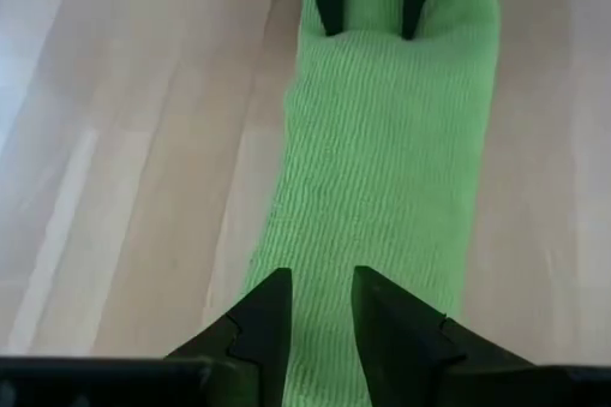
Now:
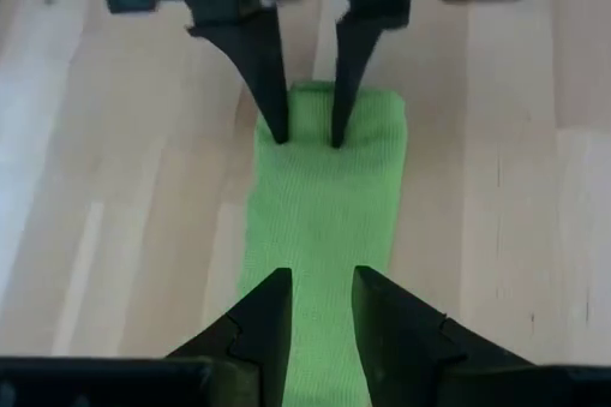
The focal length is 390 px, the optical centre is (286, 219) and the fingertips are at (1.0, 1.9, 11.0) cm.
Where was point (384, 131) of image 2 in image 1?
[472, 12]
